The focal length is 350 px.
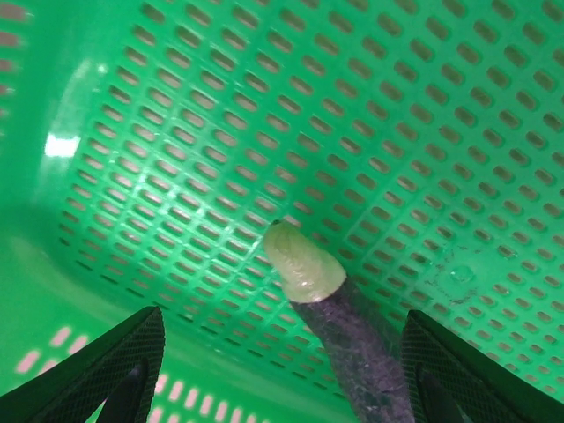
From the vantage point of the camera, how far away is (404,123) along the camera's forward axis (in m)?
0.109

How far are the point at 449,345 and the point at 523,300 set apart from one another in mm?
86

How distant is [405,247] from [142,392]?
3.79 inches

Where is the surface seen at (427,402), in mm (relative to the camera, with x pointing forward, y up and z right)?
(80, -45, 35)

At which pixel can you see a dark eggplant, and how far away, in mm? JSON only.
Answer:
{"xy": [357, 348], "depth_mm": 111}

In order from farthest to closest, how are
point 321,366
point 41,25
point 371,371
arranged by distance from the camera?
point 321,366
point 371,371
point 41,25

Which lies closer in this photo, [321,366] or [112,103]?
[112,103]

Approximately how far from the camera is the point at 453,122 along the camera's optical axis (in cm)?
10.8

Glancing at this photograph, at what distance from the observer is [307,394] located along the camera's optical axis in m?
0.163

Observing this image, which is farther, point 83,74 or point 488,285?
point 488,285

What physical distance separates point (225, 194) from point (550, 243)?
4.65 inches

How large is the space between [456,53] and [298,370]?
139 millimetres

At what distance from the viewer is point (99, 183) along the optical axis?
0.123 m

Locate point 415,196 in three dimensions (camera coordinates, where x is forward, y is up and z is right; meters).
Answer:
(0.119, 0.005, 0.046)

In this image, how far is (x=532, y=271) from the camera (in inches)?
5.09

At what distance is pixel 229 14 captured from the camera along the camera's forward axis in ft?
0.323

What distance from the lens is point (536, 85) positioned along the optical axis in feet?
0.337

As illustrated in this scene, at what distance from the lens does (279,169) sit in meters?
0.118
